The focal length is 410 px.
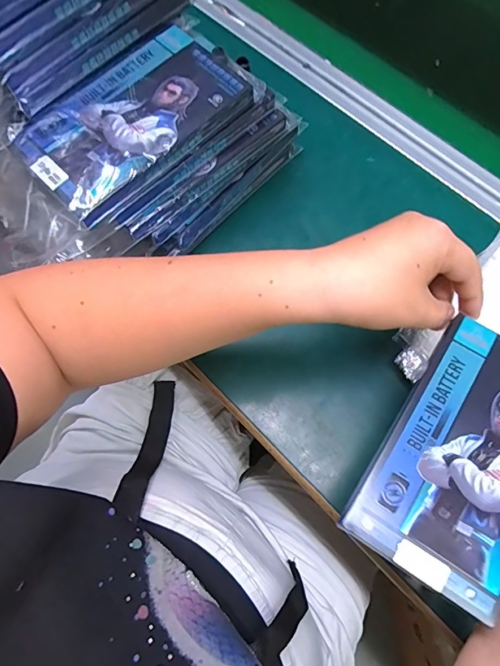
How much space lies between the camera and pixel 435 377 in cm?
26.1

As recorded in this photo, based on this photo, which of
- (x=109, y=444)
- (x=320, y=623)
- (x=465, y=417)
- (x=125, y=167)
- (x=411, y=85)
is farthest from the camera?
(x=411, y=85)

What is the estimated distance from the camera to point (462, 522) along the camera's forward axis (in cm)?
22.5

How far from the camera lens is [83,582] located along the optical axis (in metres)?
0.175

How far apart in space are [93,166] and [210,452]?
30.4cm

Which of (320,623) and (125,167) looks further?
(320,623)

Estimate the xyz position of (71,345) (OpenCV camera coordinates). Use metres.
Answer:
(-0.107, 0.008, 0.246)

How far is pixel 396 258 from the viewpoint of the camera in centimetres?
23.5

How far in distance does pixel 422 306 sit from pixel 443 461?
0.095 meters

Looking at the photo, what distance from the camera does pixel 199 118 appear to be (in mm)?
313

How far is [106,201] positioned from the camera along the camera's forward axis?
0.293m

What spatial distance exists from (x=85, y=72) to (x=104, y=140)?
0.063 meters

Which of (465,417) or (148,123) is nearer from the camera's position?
(465,417)

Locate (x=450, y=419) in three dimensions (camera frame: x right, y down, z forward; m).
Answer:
(0.126, 0.055, 0.249)

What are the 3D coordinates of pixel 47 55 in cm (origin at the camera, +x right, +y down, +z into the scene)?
(-14.2, -19.3, 30.5)

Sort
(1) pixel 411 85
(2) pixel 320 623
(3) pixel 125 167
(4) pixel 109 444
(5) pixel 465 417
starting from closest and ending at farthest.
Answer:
1. (5) pixel 465 417
2. (3) pixel 125 167
3. (2) pixel 320 623
4. (4) pixel 109 444
5. (1) pixel 411 85

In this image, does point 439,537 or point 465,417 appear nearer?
point 439,537

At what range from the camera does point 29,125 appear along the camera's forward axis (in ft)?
1.038

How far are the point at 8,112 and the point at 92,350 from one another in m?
0.190

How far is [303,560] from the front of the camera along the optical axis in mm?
398

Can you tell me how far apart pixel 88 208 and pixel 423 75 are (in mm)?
411

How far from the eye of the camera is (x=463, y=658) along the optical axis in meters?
0.228

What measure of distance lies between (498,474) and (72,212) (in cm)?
31.9
